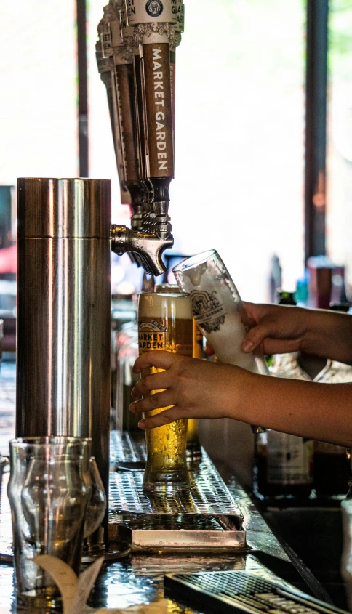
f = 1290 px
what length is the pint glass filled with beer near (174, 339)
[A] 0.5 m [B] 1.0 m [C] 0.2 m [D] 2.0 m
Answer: C
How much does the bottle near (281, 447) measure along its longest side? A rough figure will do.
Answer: 0.3 m
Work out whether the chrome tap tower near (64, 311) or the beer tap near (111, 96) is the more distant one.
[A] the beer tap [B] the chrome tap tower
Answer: A
